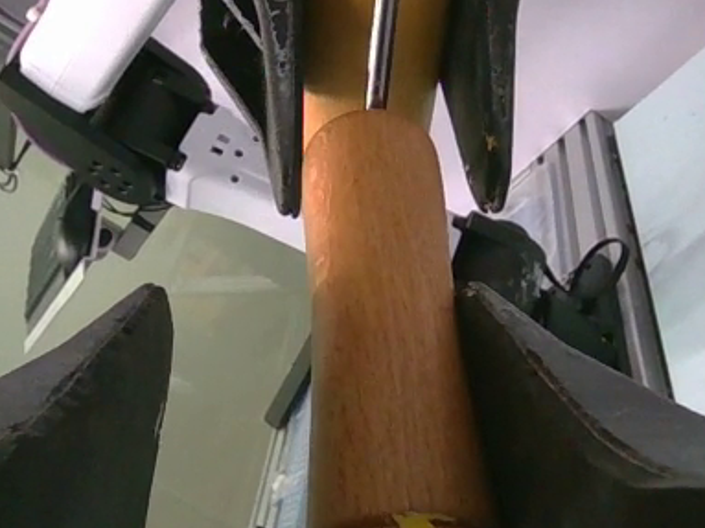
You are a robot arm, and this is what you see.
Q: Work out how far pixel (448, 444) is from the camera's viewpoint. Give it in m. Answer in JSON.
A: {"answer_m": 0.112}
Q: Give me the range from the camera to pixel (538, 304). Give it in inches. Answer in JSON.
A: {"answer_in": 22.1}
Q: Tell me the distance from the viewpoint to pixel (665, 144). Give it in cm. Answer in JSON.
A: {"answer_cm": 67.9}
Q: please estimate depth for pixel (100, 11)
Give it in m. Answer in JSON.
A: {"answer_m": 0.403}
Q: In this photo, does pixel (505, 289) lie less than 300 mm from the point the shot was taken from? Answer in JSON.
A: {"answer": false}
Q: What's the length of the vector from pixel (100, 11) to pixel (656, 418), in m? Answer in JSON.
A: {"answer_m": 0.388}
